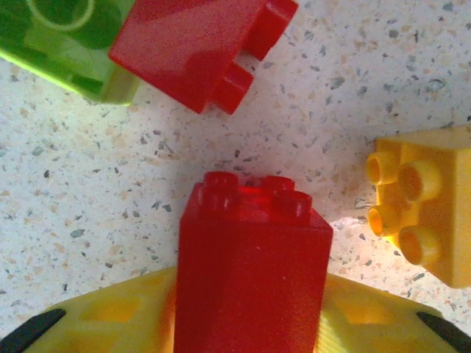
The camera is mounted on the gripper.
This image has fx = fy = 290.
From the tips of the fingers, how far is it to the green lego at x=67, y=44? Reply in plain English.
About 7.9 cm.
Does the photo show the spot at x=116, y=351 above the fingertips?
No.
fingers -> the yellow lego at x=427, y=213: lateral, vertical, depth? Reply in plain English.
Approximately 4.4 cm to the right, 3.5 cm up and 1.1 cm back.
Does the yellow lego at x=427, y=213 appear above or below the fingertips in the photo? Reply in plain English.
In the photo, the yellow lego at x=427, y=213 is above the fingertips.
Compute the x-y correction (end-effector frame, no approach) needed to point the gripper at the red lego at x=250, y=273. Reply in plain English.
I'd say 0.2 cm to the right and 2.6 cm up.
